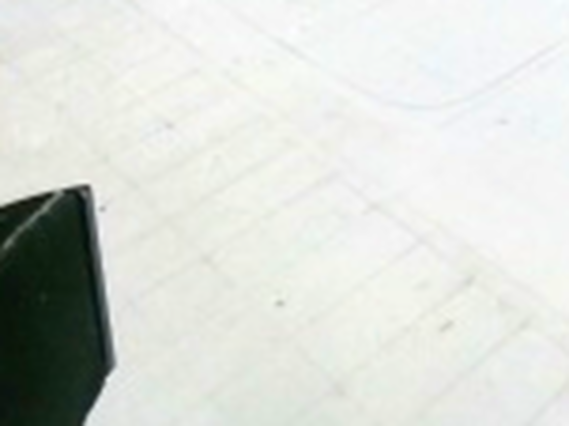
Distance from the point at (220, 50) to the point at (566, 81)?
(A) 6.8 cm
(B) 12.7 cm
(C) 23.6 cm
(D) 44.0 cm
(B) 12.7 cm
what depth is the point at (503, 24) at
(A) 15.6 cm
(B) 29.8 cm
(B) 29.8 cm
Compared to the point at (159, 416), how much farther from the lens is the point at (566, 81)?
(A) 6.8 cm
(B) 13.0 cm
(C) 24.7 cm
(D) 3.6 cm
(A) 6.8 cm
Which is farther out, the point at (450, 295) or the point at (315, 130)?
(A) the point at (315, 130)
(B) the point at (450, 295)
(A) the point at (315, 130)
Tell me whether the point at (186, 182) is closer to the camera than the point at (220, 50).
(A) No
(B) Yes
(B) Yes
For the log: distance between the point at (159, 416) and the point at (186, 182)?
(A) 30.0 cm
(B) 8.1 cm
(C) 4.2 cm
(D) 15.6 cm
(B) 8.1 cm
